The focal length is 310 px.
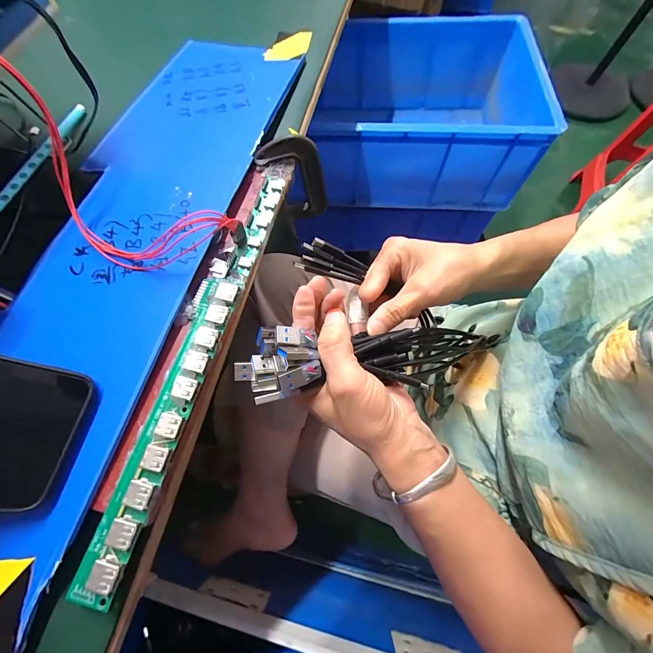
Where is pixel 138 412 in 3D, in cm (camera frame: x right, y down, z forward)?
(-12.3, 5.6, 19.9)

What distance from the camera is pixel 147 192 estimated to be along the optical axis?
0.26 meters

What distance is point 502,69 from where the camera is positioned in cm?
66.5

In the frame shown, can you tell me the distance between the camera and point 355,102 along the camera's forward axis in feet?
2.46

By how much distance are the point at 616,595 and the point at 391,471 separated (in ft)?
0.40

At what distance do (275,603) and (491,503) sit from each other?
32.4 cm

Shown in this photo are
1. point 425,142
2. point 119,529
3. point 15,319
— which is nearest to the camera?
point 119,529

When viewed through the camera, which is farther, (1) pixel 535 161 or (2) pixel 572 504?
(1) pixel 535 161

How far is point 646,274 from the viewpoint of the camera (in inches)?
7.31

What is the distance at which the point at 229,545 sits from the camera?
447 mm

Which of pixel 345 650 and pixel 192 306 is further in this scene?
pixel 345 650

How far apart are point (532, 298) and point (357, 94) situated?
722 mm

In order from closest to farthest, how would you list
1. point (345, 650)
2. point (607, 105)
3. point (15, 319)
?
point (15, 319), point (345, 650), point (607, 105)

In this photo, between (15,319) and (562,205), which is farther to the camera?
(562,205)

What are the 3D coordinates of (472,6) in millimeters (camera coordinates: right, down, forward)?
(739, -1622, 1552)

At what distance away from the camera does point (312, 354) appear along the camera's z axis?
0.19 m

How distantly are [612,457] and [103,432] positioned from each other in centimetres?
29.4

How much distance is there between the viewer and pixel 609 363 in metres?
0.16

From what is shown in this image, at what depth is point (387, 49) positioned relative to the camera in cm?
67.1

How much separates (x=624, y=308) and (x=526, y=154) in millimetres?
448

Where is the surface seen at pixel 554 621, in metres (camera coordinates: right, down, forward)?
(0.137, 0.177, 0.183)

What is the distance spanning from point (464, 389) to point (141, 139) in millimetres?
405

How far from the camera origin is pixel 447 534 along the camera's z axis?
188 mm
